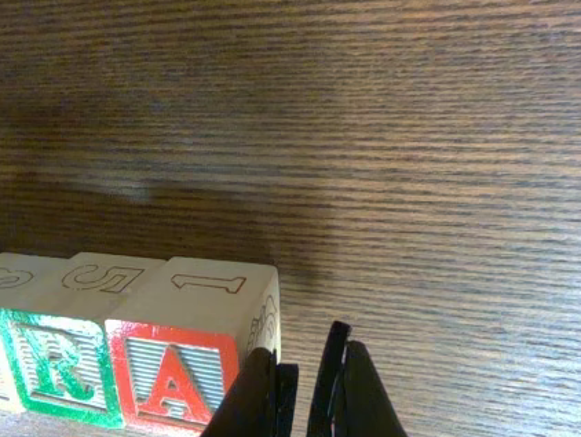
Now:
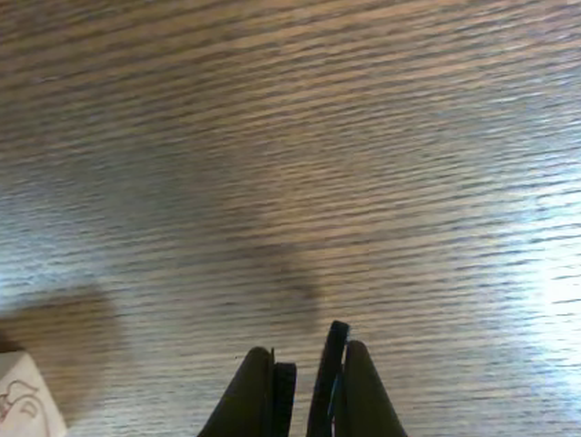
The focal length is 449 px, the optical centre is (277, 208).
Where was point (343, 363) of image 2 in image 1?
on the gripper
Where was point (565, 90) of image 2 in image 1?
out of view
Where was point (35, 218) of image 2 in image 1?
[353, 100]
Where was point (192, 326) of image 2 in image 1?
[492, 259]
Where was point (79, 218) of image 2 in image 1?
[408, 108]
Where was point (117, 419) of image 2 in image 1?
hidden
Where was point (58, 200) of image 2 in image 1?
[392, 83]
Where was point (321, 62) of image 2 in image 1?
out of view
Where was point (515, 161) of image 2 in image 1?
out of view
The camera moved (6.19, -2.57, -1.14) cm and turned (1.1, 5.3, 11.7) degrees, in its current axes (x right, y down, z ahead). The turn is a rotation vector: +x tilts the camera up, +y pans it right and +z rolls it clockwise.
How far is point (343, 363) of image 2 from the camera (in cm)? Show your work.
Same point in image 1: it moves with the camera, so can't triangulate
Depth by eye ≈ 8.1 cm
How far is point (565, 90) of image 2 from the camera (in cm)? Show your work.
Same point in image 1: out of view, so can't triangulate
Depth by eye ≈ 8.5 cm
